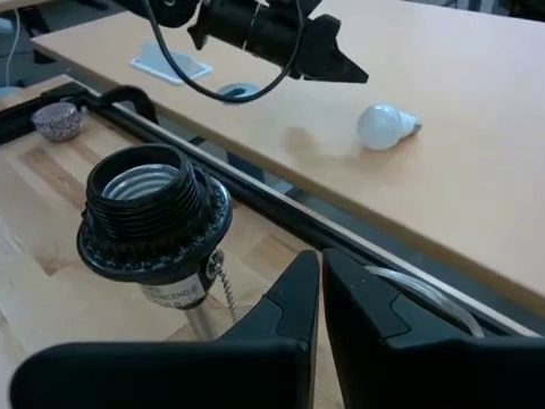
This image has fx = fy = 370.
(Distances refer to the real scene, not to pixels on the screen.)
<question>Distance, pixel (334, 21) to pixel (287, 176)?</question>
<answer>18.5 centimetres</answer>
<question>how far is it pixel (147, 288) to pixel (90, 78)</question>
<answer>76.7 centimetres</answer>
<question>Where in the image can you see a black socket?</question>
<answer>(157, 213)</answer>
